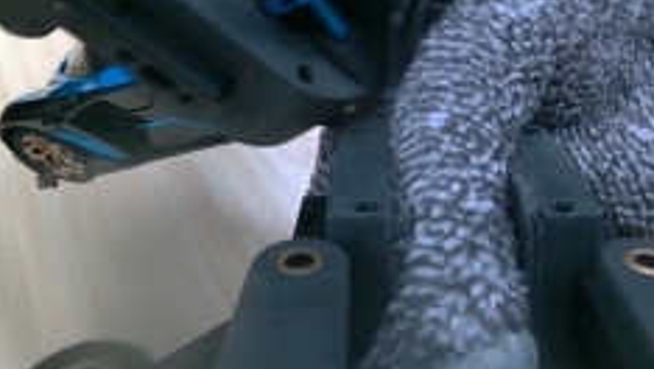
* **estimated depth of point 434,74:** 3.4 in
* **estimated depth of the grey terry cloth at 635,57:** 3.6 in
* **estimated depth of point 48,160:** 6.4 in
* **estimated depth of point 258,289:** 2.6 in
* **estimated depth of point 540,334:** 3.0 in
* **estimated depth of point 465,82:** 3.4 in
